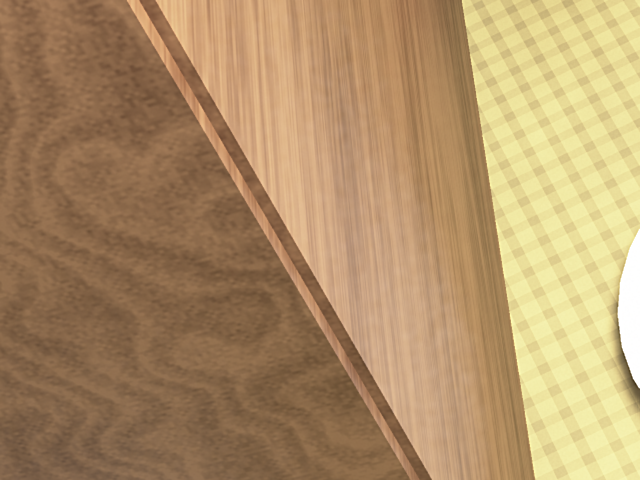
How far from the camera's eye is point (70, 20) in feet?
1.55

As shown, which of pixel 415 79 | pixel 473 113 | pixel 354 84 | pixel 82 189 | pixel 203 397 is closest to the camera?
pixel 82 189

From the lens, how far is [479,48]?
0.99 m

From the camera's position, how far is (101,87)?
49.1 centimetres

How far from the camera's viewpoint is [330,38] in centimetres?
67.0

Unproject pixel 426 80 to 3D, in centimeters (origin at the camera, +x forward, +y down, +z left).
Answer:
(84.2, -6.4, -4.3)

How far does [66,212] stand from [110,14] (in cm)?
7.0

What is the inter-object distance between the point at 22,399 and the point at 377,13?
0.25 meters

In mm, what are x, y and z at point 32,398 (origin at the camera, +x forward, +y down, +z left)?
(585, 44, 80)

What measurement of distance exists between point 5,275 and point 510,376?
1.151 feet

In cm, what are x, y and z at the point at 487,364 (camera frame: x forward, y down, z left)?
(80.3, 4.8, -6.4)

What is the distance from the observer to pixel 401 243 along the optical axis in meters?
0.70

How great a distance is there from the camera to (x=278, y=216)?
541mm

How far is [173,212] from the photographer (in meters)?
0.53

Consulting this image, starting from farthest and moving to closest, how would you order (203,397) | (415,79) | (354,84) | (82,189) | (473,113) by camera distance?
(473,113)
(415,79)
(354,84)
(203,397)
(82,189)

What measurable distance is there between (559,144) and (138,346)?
0.41 m

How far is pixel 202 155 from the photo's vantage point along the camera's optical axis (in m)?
0.51

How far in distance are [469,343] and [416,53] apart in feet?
0.42

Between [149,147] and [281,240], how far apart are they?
5.6 cm

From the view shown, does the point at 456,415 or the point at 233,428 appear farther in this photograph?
the point at 456,415

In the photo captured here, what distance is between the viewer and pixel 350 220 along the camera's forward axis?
0.63 meters

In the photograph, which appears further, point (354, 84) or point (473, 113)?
point (473, 113)

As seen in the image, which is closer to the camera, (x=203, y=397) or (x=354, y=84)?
(x=203, y=397)
